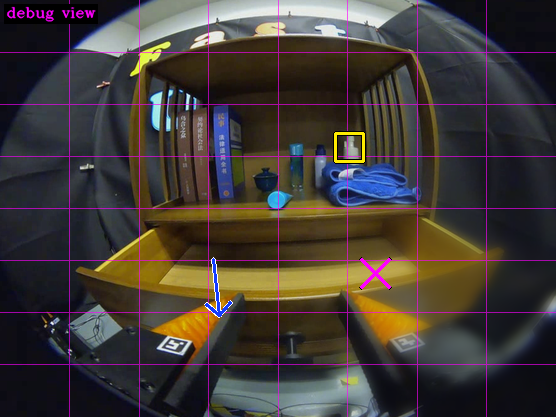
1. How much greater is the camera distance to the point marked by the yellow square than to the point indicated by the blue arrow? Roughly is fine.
427 mm
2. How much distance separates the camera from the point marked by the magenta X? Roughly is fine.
311 mm
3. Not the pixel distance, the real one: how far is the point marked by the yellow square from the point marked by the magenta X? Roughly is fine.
402 mm
